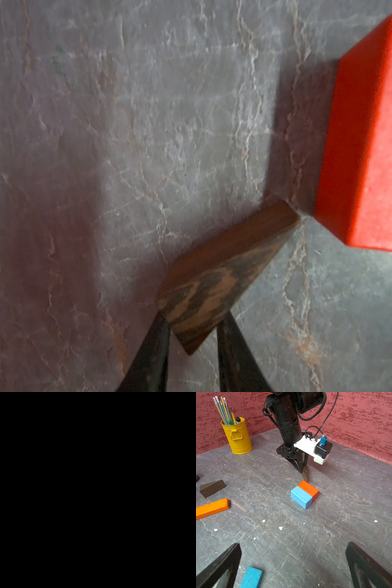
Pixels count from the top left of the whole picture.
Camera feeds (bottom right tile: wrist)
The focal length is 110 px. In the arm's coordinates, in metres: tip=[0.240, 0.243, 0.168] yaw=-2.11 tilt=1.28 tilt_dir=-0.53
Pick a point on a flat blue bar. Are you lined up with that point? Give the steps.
Flat blue bar: at (252, 578)
Spot straight below the gripper: (293, 583)
Offset right in the picture ~ -0.074 m
Offset up in the picture ~ 0.005 m
Picture right, in the arm's axes = (cos(yaw), sin(yaw)) = (cos(-2.11), sin(-2.11)) = (-0.513, -0.858)
Picture up, in the arm's axes = (-sin(yaw), cos(yaw)) = (0.858, -0.513)
Move = offset right * picture right + offset up * picture up = -0.074 * (-0.513, -0.858) + 0.005 * (0.858, -0.513) = (0.042, 0.061) m
New position = tip + move = (0.240, 0.243) + (0.042, 0.061) = (0.282, 0.304) m
Distance to move = sqrt(0.042**2 + 0.061**2) = 0.074 m
Lined up (within 0.02 m)? 0.074 >= 0.02, so no
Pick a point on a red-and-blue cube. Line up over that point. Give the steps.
Red-and-blue cube: at (304, 494)
Spot straight below the gripper: (293, 583)
Offset right in the picture ~ 0.031 m
Offset up in the picture ~ 0.174 m
Picture right, in the arm's axes = (cos(yaw), sin(yaw)) = (cos(-2.11), sin(-2.11)) = (-0.513, -0.858)
Picture up, in the arm's axes = (-sin(yaw), cos(yaw)) = (0.858, -0.513)
Move = offset right * picture right + offset up * picture up = 0.031 * (-0.513, -0.858) + 0.174 * (0.858, -0.513) = (0.133, -0.116) m
New position = tip + move = (0.240, 0.243) + (0.133, -0.116) = (0.373, 0.127) m
Distance to move = sqrt(0.133**2 + (-0.116)**2) = 0.176 m
Lined up before moving (within 0.02 m)? 0.176 >= 0.02, so no
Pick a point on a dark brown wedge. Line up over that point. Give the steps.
Dark brown wedge: at (212, 488)
Spot straight below the gripper: (293, 583)
Offset right in the picture ~ -0.247 m
Offset up in the picture ~ 0.205 m
Picture right, in the arm's axes = (cos(yaw), sin(yaw)) = (cos(-2.11), sin(-2.11)) = (-0.513, -0.858)
Picture up, in the arm's axes = (-sin(yaw), cos(yaw)) = (0.858, -0.513)
Move = offset right * picture right + offset up * picture up = -0.247 * (-0.513, -0.858) + 0.205 * (0.858, -0.513) = (0.303, 0.107) m
New position = tip + move = (0.240, 0.243) + (0.303, 0.107) = (0.543, 0.350) m
Distance to move = sqrt(0.303**2 + 0.107**2) = 0.321 m
Lined up before moving (within 0.02 m)? 0.321 >= 0.02, so no
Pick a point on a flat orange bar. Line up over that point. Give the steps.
Flat orange bar: at (209, 509)
Spot straight below the gripper: (293, 583)
Offset right in the picture ~ -0.223 m
Offset up in the picture ~ 0.139 m
Picture right, in the arm's axes = (cos(yaw), sin(yaw)) = (cos(-2.11), sin(-2.11)) = (-0.513, -0.858)
Picture up, in the arm's axes = (-sin(yaw), cos(yaw)) = (0.858, -0.513)
Move = offset right * picture right + offset up * picture up = -0.223 * (-0.513, -0.858) + 0.139 * (0.858, -0.513) = (0.234, 0.120) m
New position = tip + move = (0.240, 0.243) + (0.234, 0.120) = (0.474, 0.363) m
Distance to move = sqrt(0.234**2 + 0.120**2) = 0.263 m
Lined up before moving (within 0.02 m)? 0.263 >= 0.02, so no
